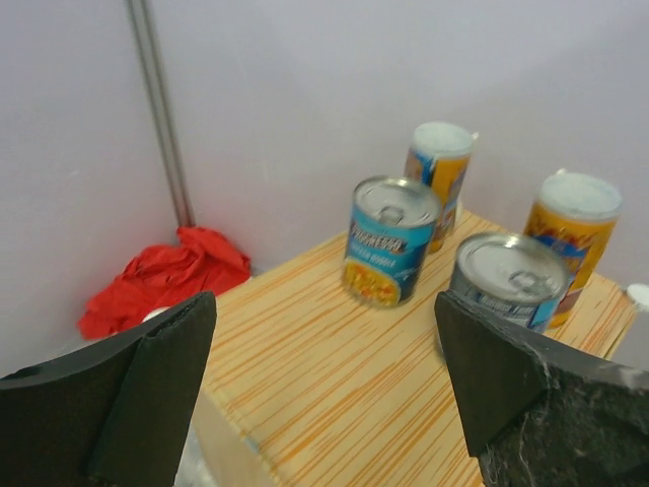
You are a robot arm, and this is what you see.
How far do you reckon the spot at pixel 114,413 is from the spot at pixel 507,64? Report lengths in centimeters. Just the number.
53.4

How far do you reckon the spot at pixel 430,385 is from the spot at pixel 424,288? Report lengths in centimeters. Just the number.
12.5

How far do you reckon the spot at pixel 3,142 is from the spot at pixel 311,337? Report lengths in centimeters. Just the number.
53.6

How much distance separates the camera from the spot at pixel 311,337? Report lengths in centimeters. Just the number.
38.2

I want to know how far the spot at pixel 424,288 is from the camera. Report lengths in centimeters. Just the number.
45.0

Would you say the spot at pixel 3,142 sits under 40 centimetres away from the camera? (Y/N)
N

